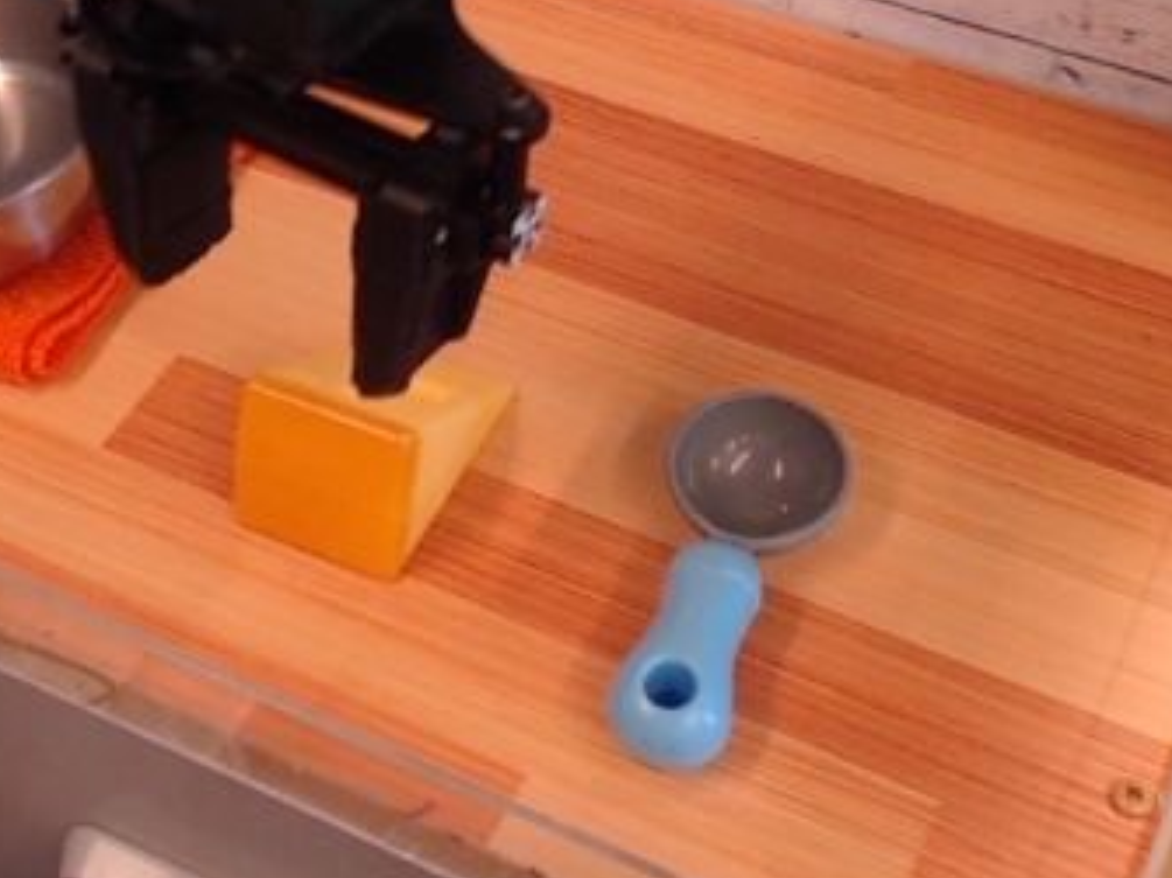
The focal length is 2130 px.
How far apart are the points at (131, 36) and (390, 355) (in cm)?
7.4
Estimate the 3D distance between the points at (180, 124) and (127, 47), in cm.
2.7
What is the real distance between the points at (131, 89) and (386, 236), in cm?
5.8
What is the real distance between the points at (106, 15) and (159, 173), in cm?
3.2
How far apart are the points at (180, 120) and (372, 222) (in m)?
0.057
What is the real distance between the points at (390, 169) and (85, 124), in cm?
6.5
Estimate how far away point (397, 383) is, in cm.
38.2
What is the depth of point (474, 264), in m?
0.387
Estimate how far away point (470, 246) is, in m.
0.368
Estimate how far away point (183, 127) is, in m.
0.404
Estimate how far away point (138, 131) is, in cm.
38.8
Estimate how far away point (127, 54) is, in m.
0.383
